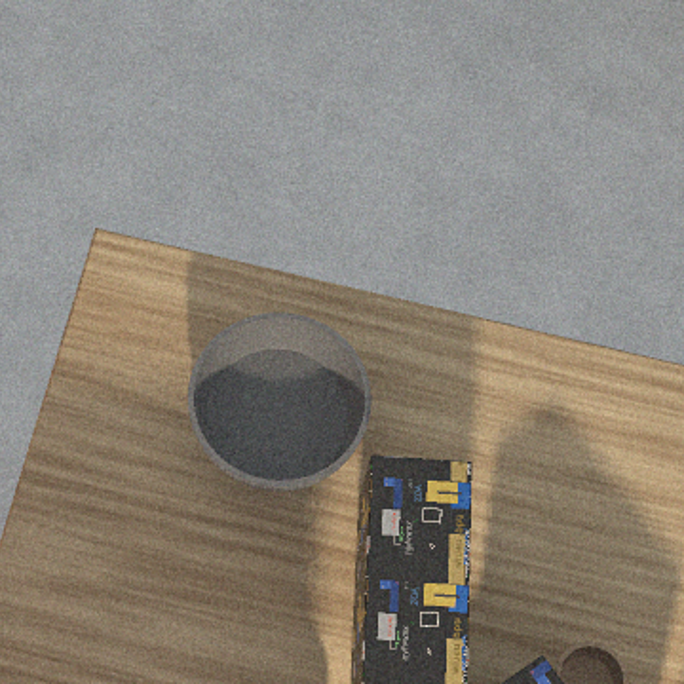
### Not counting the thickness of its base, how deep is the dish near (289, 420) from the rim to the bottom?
3.0 cm

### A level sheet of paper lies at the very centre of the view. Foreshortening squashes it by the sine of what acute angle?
69°

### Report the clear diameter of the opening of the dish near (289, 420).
8.9 cm

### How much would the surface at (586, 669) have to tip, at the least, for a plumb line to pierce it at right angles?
0°

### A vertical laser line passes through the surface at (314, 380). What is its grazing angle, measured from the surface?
90°

